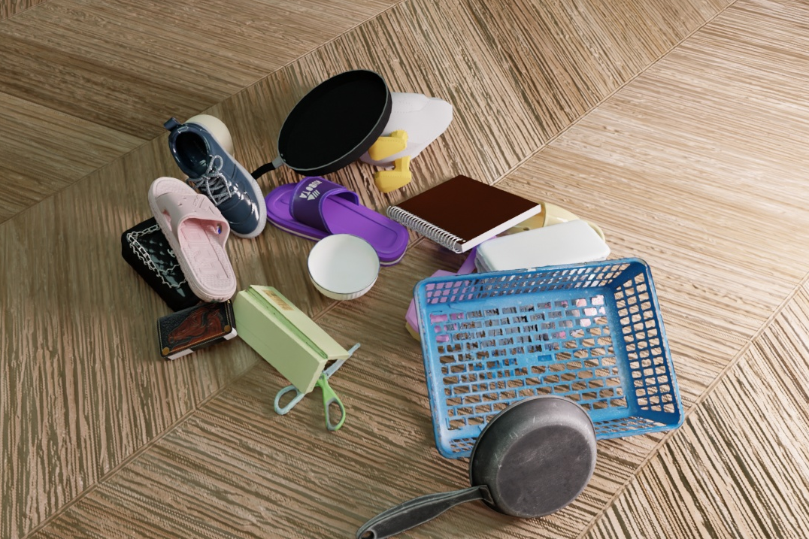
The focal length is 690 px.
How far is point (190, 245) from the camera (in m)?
1.038
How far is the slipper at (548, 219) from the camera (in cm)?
119.1
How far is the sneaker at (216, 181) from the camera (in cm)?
116.1
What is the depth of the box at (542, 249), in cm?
110.1
